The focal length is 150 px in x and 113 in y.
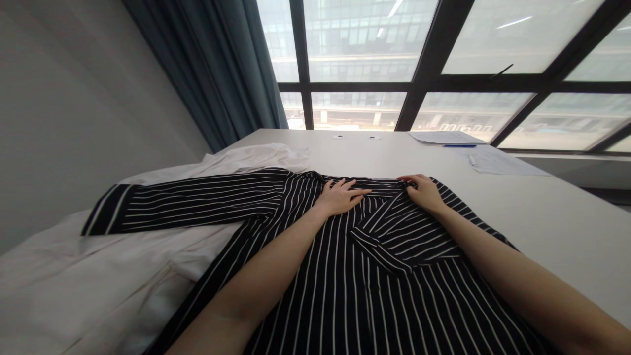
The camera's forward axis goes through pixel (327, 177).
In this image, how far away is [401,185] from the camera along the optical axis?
0.43 meters

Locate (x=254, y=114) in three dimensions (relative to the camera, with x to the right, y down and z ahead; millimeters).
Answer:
(-549, -628, 1155)

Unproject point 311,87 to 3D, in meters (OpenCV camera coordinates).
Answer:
(-0.120, -0.881, 1.133)

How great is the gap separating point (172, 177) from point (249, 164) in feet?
0.53

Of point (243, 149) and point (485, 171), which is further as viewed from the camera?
point (485, 171)

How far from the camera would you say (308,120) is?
4.324 ft

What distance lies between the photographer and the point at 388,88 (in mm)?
1136

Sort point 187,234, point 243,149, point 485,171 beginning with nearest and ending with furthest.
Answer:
point 187,234 → point 243,149 → point 485,171

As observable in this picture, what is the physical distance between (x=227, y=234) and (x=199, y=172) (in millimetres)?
215

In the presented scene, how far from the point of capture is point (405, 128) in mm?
1271

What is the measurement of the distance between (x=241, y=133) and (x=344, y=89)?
3.068 ft

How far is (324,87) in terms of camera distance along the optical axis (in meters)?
1.14

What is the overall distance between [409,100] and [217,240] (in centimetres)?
148.6

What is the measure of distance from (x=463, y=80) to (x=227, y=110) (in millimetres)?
1643

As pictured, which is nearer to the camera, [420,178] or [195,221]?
[195,221]

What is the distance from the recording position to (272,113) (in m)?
1.11

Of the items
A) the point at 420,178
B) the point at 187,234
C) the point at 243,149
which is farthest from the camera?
the point at 243,149

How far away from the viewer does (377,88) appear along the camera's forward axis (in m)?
1.14

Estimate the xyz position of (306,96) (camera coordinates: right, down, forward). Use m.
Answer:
(-0.162, -0.814, 1.173)

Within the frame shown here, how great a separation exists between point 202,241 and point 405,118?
4.822ft

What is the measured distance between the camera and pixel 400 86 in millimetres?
1107

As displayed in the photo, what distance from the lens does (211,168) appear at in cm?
37.2
